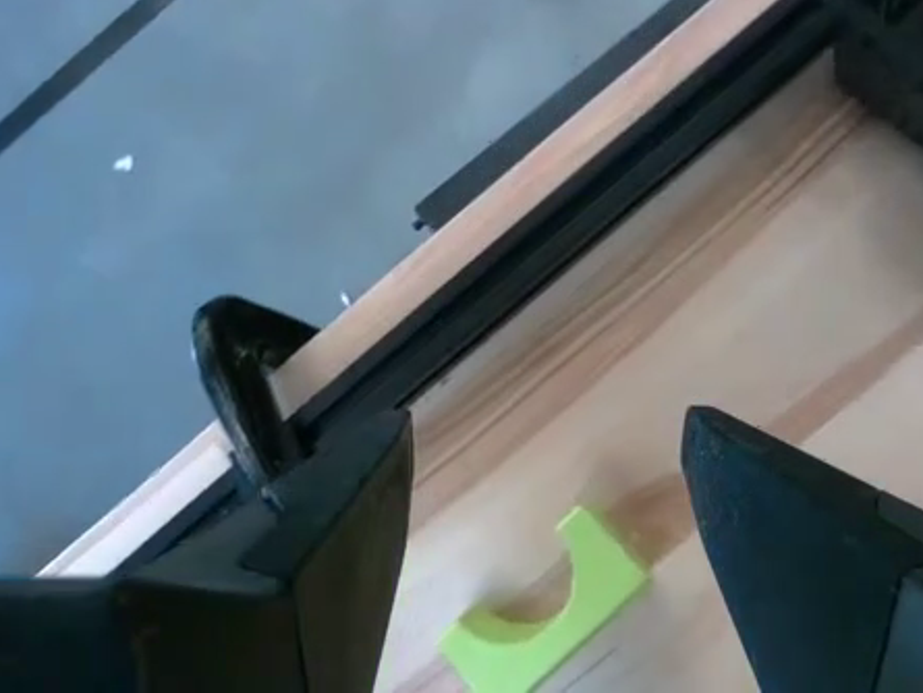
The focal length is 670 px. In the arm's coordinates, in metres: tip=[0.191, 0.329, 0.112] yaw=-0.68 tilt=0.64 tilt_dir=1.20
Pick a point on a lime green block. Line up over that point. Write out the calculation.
Lime green block: at (502, 652)
Where the gripper would land: (611, 473)
Error right in the picture ~ -0.032 m
Error up in the picture ~ -0.051 m
Picture right, in the arm's axes = (cos(yaw), sin(yaw)) = (cos(-0.68), sin(-0.68)) = (0.778, -0.629)
Picture up, in the arm's axes = (-sin(yaw), cos(yaw)) = (0.629, 0.778)
Move = error right * picture right + error up * picture up = -0.032 * (0.778, -0.629) + (-0.051) * (0.629, 0.778) = (-0.057, -0.020) m
Goal = tip + move = (0.191, 0.329) + (-0.057, -0.020) = (0.134, 0.309) m
Length of the move = sqrt((-0.057)**2 + (-0.020)**2) = 0.060 m
Lined up before moving (within 0.02 m)? 0.060 >= 0.02, so no
